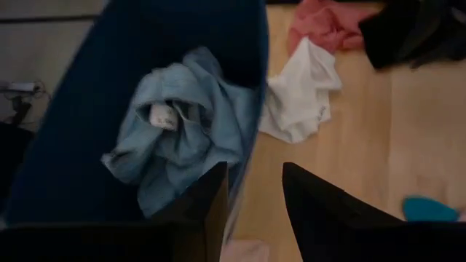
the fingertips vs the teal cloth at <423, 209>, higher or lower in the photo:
higher
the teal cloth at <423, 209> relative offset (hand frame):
29.8 cm to the right, 19.3 cm down, 22.0 cm forward
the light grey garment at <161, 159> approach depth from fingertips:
28.3 cm
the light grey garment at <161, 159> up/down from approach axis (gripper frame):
13.2 cm down
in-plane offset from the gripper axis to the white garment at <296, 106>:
11.2 cm to the right, 5.5 cm down
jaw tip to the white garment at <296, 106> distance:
38.4 cm
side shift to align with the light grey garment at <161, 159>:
14.3 cm to the left
